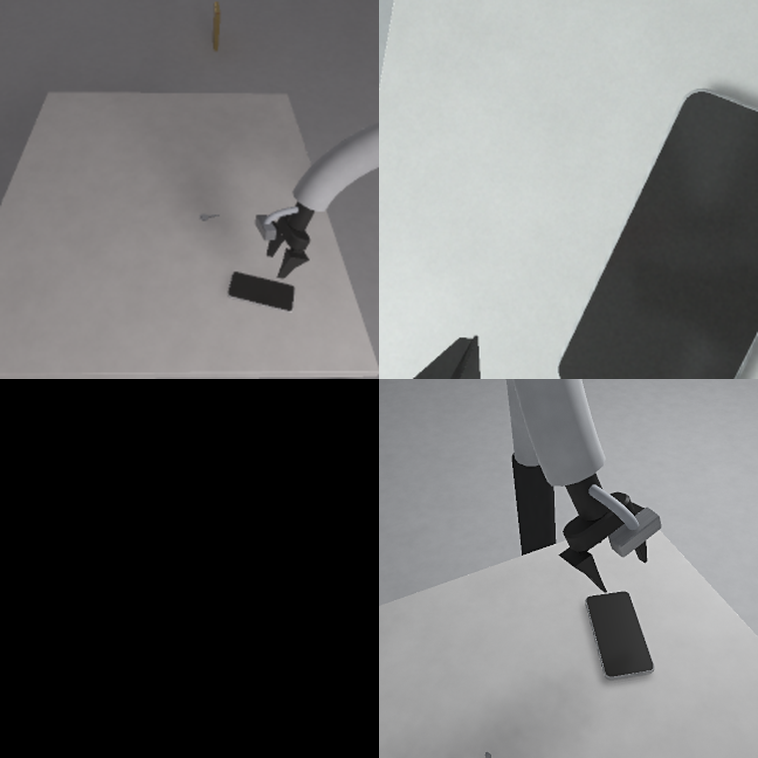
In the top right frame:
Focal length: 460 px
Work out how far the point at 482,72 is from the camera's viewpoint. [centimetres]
About 25.8 centimetres.
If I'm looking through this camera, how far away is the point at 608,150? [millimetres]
About 234 millimetres.
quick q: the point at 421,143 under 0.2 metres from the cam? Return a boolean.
False
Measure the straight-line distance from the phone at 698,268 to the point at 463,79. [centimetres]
About 16.2 centimetres.
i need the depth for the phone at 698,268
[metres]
About 0.210 metres.
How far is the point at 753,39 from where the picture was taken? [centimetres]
About 21.7 centimetres.
